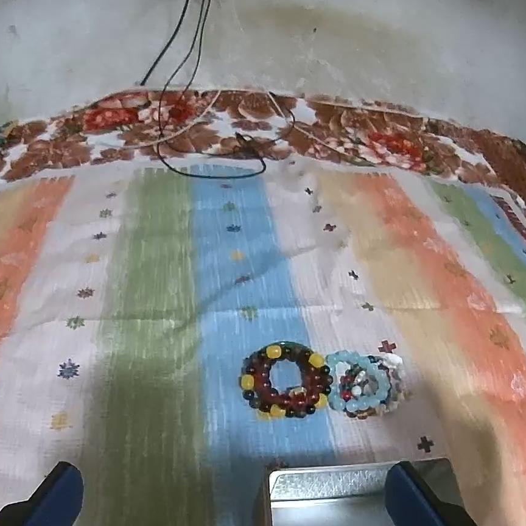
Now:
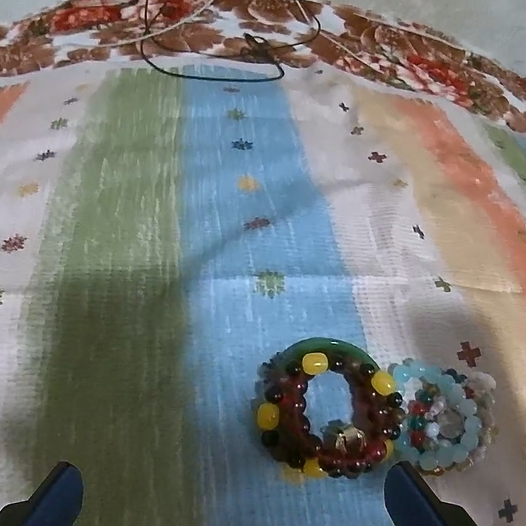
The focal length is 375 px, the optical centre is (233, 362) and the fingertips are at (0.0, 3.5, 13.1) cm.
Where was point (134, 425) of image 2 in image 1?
[169, 390]
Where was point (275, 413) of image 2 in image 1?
[251, 380]
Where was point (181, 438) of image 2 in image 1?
[197, 396]
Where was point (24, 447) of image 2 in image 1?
[101, 402]
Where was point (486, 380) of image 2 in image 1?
[395, 359]
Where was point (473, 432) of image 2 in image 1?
[384, 389]
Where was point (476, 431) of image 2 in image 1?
[387, 389]
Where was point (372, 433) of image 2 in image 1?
[311, 390]
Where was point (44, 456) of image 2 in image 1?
[114, 407]
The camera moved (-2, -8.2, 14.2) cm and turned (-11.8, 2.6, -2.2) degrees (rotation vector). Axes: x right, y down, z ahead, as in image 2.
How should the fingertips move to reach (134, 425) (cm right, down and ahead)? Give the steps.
Match in image 1: (169, 390)
Lens distortion: small
With the camera's turn undone = (169, 390) rotated by (11.8, -2.6, 2.2) degrees = (151, 309)
Disparity in y = 309 - 425 = -116 px
Pixels from centre = 309 - 362 = -53 px
Depth = (focal length * move down - pixels from centre * move ahead) / disparity = (375 * (-8.2) - (-53) * 14.2) / (-116) = (-3075 - (-752.6)) / (-116) = -2322.4 / (-116) = 20.0 cm
Right of the camera ~ -5.5 cm
Down from the camera ~ 3.4 cm
Offset = (right, down, depth) - fingertips = (-5.5, 3.4, 20.0) - (0.0, 3.5, 13.1) = (-5.5, -0.1, 6.9) cm
Between the fingers? no
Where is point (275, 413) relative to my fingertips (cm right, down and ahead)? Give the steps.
Match in image 1: (251, 380)
Lens distortion: small
With the camera's turn undone = (251, 380) rotated by (11.8, -2.6, 2.2) degrees = (235, 303)
Disparity in y = 303 - 413 = -110 px
Pixels from centre = 303 - 362 = -59 px
Depth = (focal length * move down - pixels from centre * move ahead) / disparity = (375 * (-8.2) - (-59) * 14.2) / (-110) = (-3075 - (-837.8)) / (-110) = -2237.2 / (-110) = 20.3 cm
Right of the camera = (x - centre x) * depth / focal length = (275 - 233) * 20.3 / 375 = 2.3 cm
Down from the camera = (y - centre y) * depth / focal length = (413 - 362) * 20.3 / 375 = 2.8 cm
Offset = (right, down, depth) - fingertips = (2.3, 2.8, 20.3) - (0.0, 3.5, 13.1) = (2.3, -0.7, 7.2) cm
Between the fingers? no
